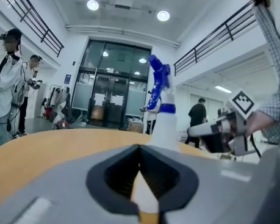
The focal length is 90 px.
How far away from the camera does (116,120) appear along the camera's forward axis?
3.572m

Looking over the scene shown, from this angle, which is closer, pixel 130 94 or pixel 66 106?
pixel 66 106

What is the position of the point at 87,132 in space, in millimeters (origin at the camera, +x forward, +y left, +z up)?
(567, 351, -148)

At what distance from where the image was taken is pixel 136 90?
373.1cm

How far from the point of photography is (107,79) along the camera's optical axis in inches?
136.03

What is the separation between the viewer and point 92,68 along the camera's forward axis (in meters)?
3.258

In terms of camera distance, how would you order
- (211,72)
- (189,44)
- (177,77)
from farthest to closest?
(177,77)
(189,44)
(211,72)

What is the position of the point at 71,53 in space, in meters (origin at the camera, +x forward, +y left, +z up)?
(2.675, 2.751, 2.305)

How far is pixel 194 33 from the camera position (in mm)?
2476

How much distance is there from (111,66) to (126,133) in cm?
356.9

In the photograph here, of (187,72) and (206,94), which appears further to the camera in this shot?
(206,94)

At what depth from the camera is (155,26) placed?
278.8 cm

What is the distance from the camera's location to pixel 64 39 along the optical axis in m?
2.380

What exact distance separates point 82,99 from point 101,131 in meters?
3.335

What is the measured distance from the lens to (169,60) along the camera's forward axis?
12.054ft

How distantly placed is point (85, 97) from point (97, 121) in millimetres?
1044

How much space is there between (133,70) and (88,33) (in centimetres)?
269.1
